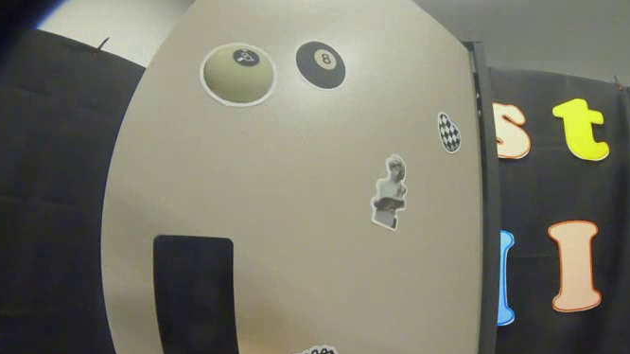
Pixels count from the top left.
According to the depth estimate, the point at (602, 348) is 408 millimetres from the camera.
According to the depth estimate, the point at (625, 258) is 473 millimetres from the camera.
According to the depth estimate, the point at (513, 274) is 603 millimetres from the camera.
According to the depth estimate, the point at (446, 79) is 296 millimetres from the camera.
